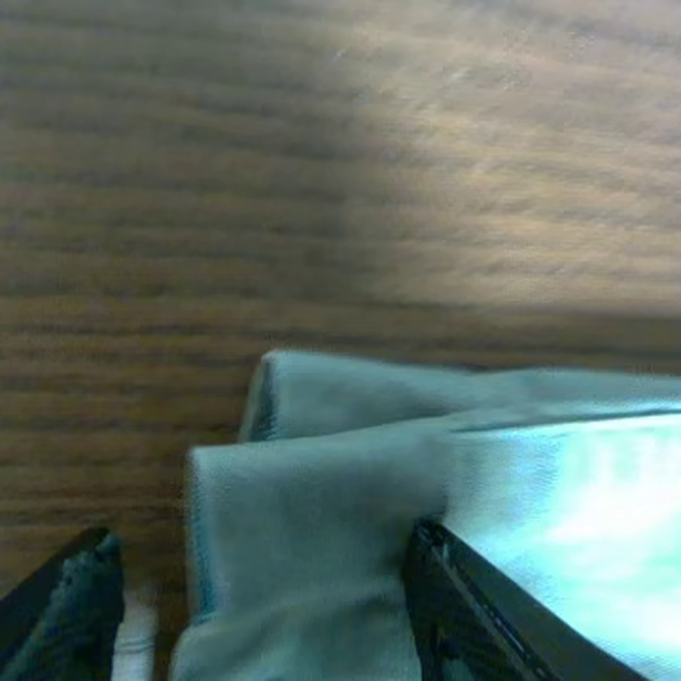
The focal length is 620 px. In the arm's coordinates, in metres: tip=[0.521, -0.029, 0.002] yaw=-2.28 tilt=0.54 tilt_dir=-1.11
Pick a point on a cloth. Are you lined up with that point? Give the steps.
Cloth: at (649, 492)
Spot straight below the gripper: (258, 555)
Offset right in the picture ≈ 0.075 m
Offset up in the picture ≈ 0.006 m
Picture right, in the arm's axes = (cos(yaw), sin(yaw)) = (cos(-2.28), sin(-2.28)) = (-0.651, -0.759)
Picture up, in the arm's axes = (-sin(yaw), cos(yaw)) = (0.759, -0.651)
Move = offset right * picture right + offset up * picture up = 0.075 * (-0.651, -0.759) + 0.006 * (0.759, -0.651) = (-0.044, -0.061) m
Goal = tip + move = (0.521, -0.029) + (-0.044, -0.061) = (0.477, -0.090) m
Distance to move = sqrt((-0.044)^2 + (-0.061)^2) = 0.075 m
Lined up (within 0.02 m)? 0.075 >= 0.02, so no
